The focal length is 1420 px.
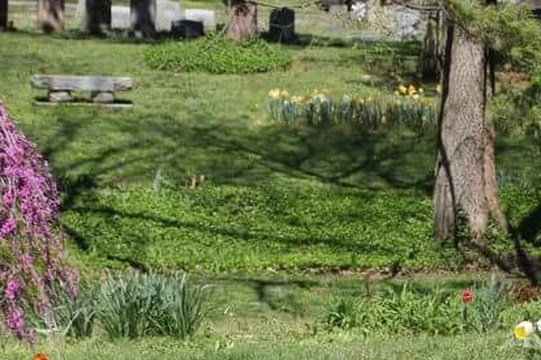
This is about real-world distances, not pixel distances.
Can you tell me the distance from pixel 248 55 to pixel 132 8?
15.7 ft

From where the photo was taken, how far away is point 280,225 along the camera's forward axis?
15.1 meters

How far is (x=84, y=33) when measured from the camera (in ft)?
96.6

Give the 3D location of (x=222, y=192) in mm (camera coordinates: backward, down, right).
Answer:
(-16225, 142, -550)

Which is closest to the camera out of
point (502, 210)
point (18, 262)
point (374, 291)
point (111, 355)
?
point (18, 262)

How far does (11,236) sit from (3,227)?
0.13 metres

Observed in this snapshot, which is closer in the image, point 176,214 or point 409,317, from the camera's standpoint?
point 409,317

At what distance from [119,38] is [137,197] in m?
13.9

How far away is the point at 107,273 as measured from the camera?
11.0 m

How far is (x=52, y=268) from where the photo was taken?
7422 millimetres

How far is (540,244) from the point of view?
48.1 feet

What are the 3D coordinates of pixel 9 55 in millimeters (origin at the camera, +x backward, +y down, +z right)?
(-24947, -2167, -4552)

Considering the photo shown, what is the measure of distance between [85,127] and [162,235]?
5.45 metres

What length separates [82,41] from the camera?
28.3 metres

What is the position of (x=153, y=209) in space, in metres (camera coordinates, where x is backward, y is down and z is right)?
(-15.37, 0.32, -1.27)

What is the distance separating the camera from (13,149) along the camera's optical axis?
23.4 ft

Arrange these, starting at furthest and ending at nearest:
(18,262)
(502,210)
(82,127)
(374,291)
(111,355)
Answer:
(82,127) → (502,210) → (374,291) → (111,355) → (18,262)

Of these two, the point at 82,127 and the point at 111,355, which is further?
the point at 82,127

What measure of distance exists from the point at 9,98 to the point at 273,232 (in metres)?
7.42

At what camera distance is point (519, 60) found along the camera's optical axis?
10126 millimetres

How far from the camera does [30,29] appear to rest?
3002 centimetres

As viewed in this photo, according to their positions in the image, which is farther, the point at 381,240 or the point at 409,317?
the point at 381,240

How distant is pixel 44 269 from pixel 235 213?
825 centimetres
